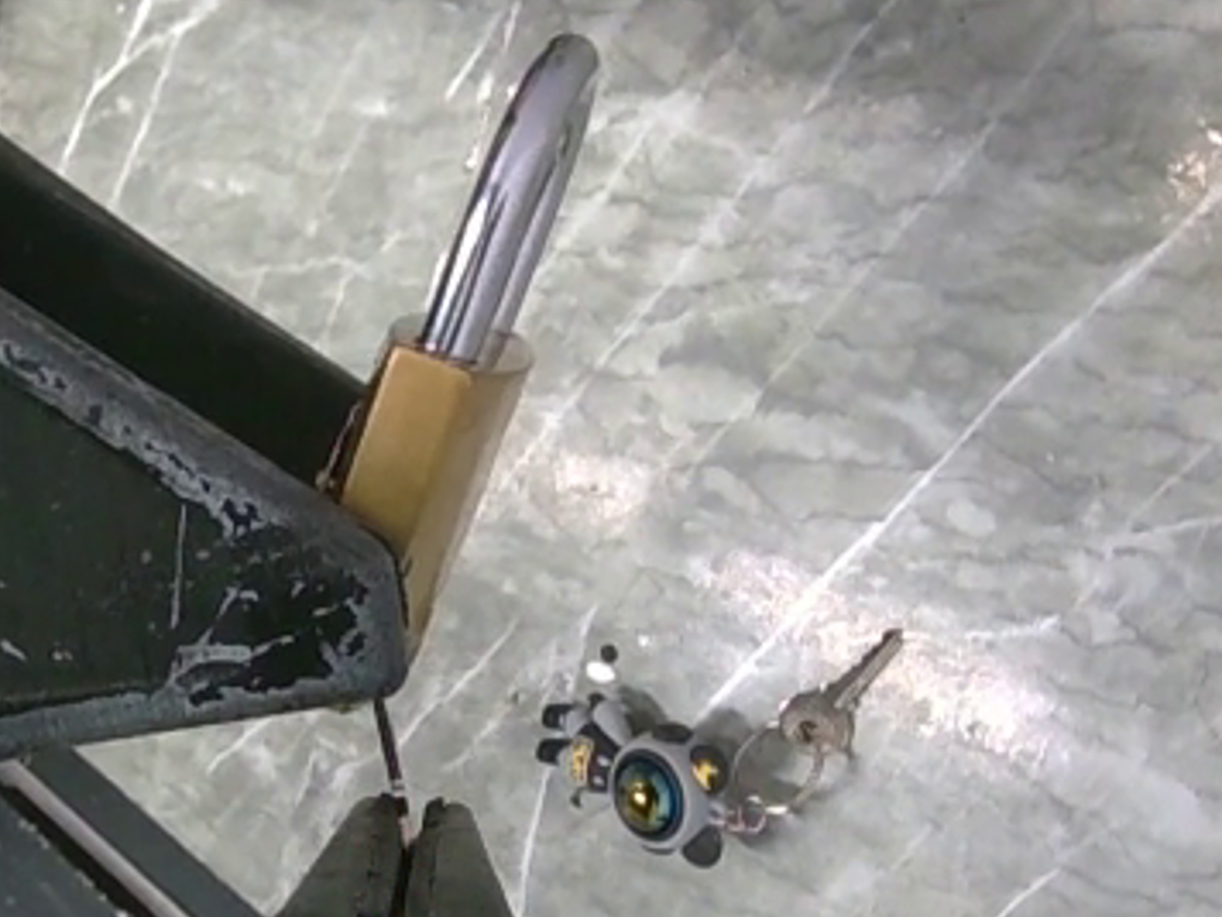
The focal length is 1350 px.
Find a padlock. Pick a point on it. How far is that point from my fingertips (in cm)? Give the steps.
Where the fingertips would meet: pixel (413, 830), depth ≈ 14.9 cm
Padlock: pixel (410, 472), depth ≈ 10.7 cm
Forward = object depth - fingertip depth = 10.7 - 14.9 = -4.2 cm
Right of the fingertips ≈ 0.1 cm
Down from the fingertips ≈ -3.4 cm
Straight-line distance = √(forward² + right² + down²) = √((-4.2)² + 0.1² + (-3.4)²) = 5.4 cm
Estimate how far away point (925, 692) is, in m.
0.28
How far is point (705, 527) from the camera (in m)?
0.31
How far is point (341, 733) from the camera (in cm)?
39.8
